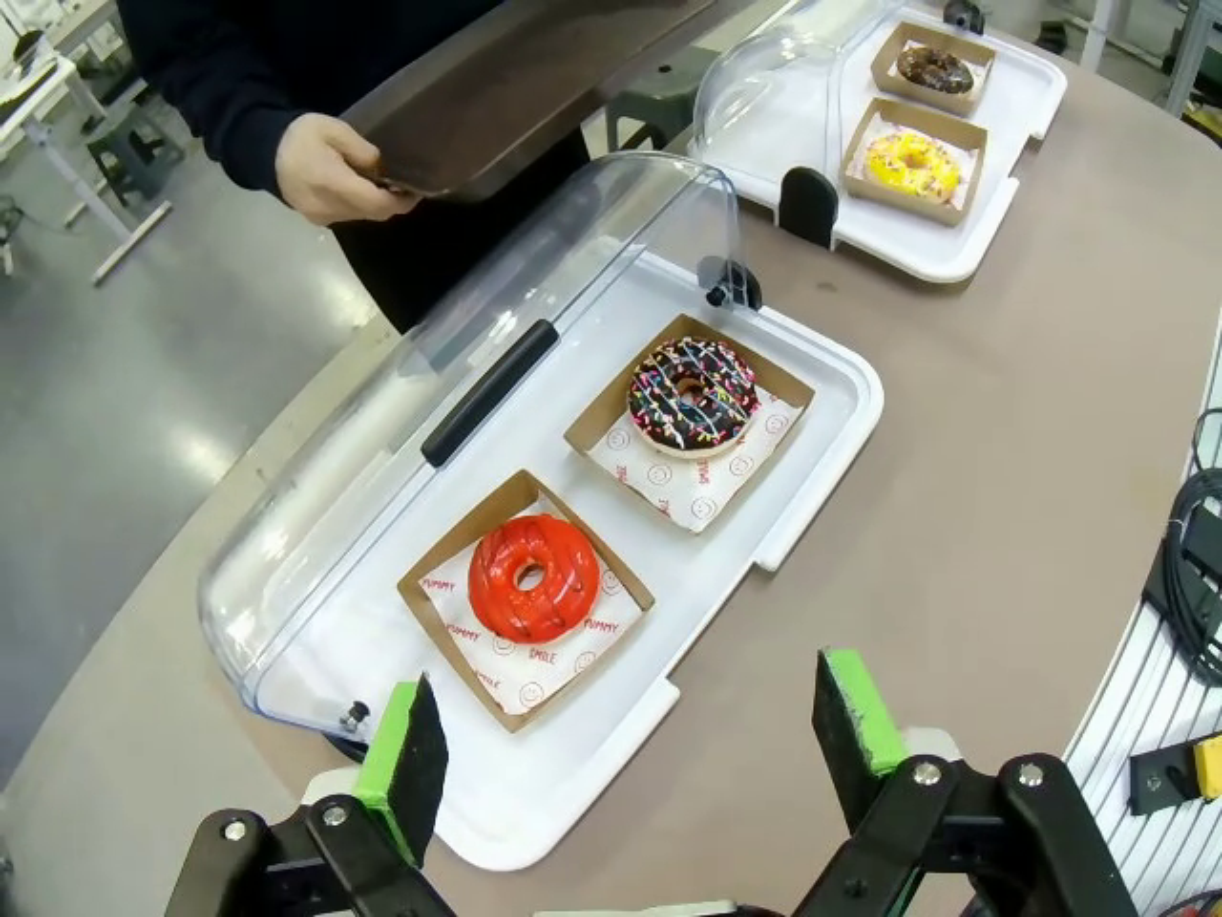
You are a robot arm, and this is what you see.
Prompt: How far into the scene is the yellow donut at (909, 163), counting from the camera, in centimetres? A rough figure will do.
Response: 57 centimetres.

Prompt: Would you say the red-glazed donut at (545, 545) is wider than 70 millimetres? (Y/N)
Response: Y.

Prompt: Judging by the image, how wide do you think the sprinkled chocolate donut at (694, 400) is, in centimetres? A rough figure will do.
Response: Somewhere near 9 centimetres.

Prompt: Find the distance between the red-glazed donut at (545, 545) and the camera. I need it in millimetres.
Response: That's 464 millimetres.

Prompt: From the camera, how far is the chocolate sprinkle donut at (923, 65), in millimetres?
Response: It's 628 millimetres away.

